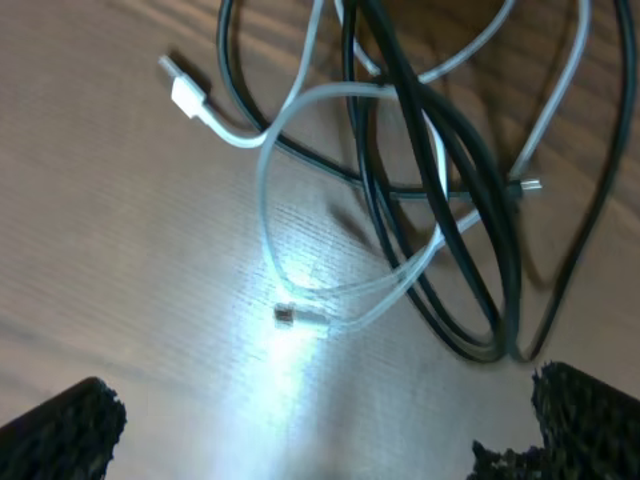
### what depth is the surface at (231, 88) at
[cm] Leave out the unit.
20.1

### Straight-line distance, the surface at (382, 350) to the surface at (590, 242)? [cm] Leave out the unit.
11.2

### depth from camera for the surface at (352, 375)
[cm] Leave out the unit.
23.5

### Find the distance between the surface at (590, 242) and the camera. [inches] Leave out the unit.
7.8

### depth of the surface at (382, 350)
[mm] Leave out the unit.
228

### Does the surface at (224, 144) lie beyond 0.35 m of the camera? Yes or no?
No.

